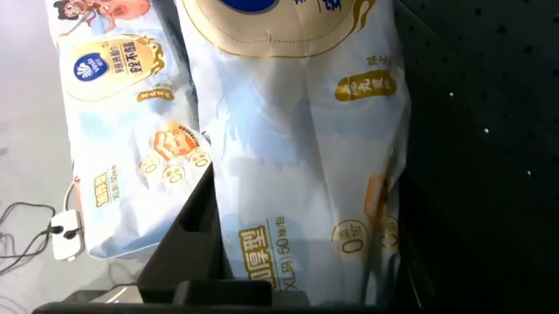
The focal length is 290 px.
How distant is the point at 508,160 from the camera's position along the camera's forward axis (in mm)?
248

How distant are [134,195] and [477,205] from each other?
0.269m

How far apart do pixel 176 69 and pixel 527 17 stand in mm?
258

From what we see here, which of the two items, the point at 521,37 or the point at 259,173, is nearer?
the point at 259,173

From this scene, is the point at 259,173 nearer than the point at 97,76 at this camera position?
Yes

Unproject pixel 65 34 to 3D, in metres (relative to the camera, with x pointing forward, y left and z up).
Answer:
(0.188, 0.137, 0.080)

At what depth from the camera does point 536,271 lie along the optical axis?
0.748 ft

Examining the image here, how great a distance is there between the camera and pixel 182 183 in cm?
13.4

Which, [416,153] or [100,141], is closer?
[100,141]

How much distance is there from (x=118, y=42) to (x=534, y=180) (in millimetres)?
331

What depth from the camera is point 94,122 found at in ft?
0.484

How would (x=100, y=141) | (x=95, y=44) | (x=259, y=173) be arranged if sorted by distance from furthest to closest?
(x=95, y=44)
(x=100, y=141)
(x=259, y=173)

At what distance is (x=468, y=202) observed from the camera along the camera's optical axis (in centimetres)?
25.7

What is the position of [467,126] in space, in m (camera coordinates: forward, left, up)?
(0.271, -0.177, 0.029)

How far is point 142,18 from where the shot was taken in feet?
0.672

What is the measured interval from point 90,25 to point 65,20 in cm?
1.7

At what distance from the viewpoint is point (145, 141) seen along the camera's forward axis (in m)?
0.142

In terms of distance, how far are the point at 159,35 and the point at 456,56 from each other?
0.839ft

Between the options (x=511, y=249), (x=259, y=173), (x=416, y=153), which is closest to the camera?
(x=259, y=173)

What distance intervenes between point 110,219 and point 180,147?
0.044 meters

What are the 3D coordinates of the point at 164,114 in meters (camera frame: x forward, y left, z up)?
(0.152, 0.059, 0.022)

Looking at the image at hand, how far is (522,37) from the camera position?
0.735ft

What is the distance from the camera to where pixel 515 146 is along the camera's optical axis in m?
0.244
